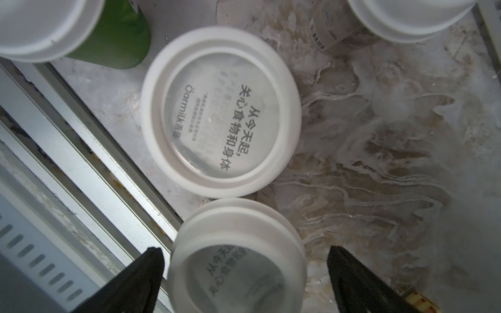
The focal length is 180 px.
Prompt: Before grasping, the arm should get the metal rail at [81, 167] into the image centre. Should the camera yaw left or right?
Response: Left.

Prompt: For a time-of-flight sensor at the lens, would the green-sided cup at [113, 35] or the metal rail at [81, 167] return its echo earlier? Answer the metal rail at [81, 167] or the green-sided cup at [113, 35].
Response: The green-sided cup.

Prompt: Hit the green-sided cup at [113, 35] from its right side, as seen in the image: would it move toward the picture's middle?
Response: No.

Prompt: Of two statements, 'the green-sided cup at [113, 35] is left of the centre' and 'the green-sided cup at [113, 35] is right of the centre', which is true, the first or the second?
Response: The first.

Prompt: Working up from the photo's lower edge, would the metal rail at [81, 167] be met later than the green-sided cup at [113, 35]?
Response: No.

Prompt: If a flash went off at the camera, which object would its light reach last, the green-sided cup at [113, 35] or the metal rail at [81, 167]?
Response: The metal rail.

